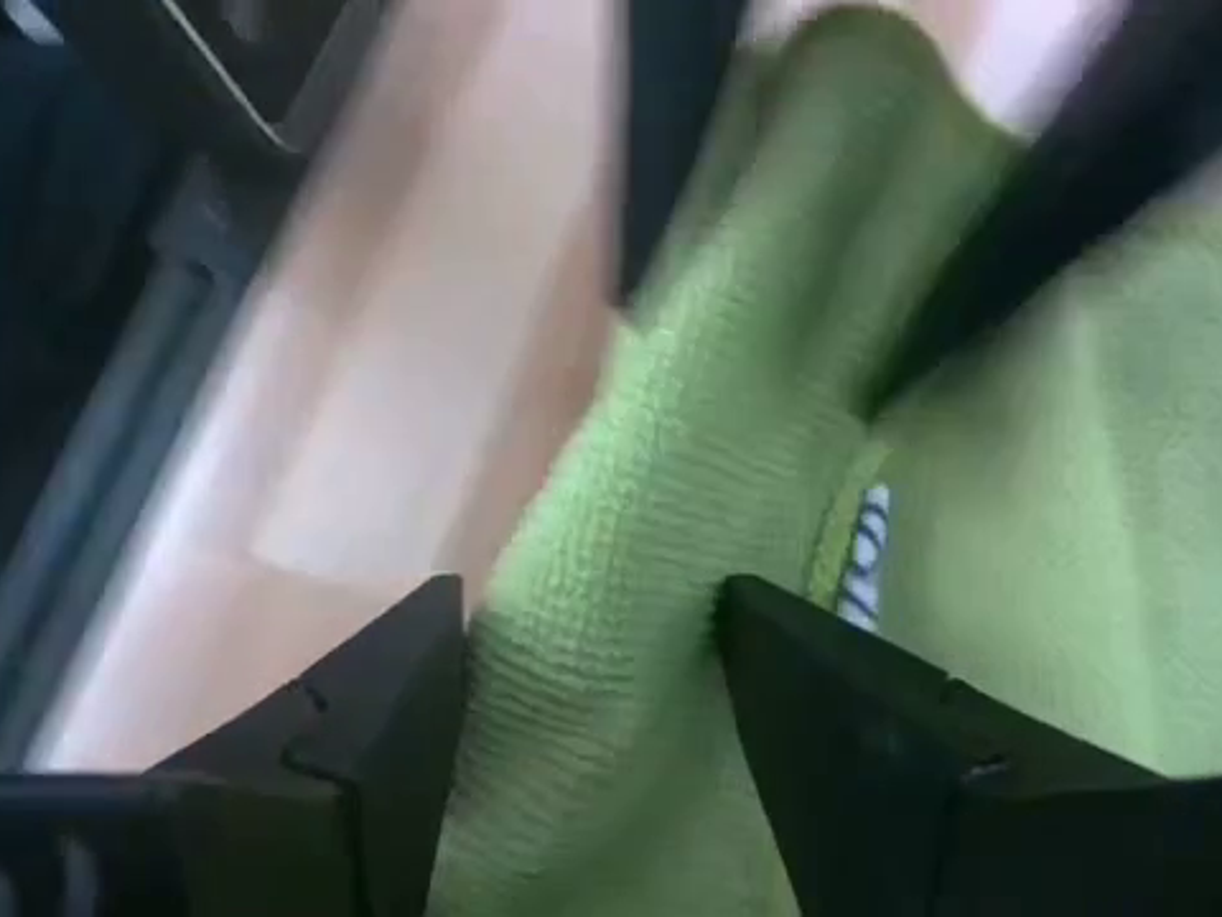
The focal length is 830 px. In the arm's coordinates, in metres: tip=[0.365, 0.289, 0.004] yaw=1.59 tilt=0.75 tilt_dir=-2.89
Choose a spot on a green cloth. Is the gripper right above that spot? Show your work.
Green cloth: pixel (1103, 459)
Going straight down, the gripper lands at: (596, 605)
Offset right in the picture ≈ 0.070 m
Offset up in the picture ≈ 0.020 m
Picture right, in the arm's axes = (cos(yaw), sin(yaw)) = (cos(1.59), sin(1.59)) = (-0.019, 1.000)
Picture up, in the arm's axes = (-sin(yaw), cos(yaw)) = (-1.000, -0.019)
Move = offset right × picture right + offset up × picture up = 0.070 × (-0.019, 1.000) + 0.020 × (-1.000, -0.019) = (-0.021, 0.070) m
New position = tip + move = (0.365, 0.289) + (-0.021, 0.070) = (0.344, 0.359) m
Distance to move = √((-0.021)² + 0.070²) = 0.073 m
Lined up (within 0.02 m)? 0.073 ≥ 0.02, so no
